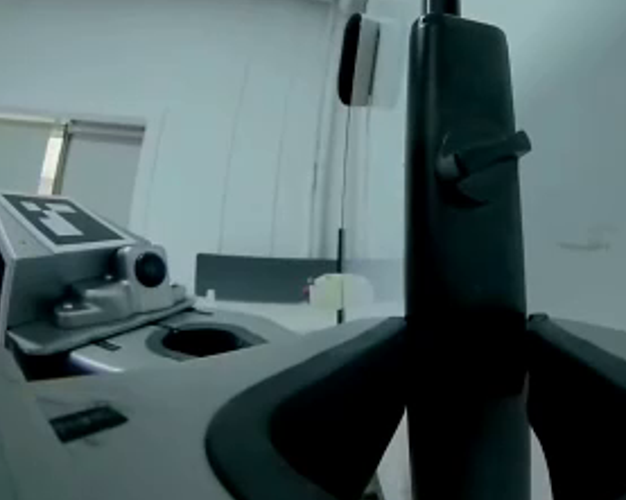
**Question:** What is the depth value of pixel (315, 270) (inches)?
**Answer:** Roughly 75.2 in.

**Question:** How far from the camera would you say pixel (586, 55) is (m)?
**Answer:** Roughly 0.329 m.

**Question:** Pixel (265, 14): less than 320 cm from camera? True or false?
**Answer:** True.

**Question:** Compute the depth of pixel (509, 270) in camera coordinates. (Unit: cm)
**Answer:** Roughly 9.3 cm.

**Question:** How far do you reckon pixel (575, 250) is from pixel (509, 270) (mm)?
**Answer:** Roughly 455 mm.

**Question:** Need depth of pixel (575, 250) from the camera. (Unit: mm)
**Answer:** Roughly 414 mm.

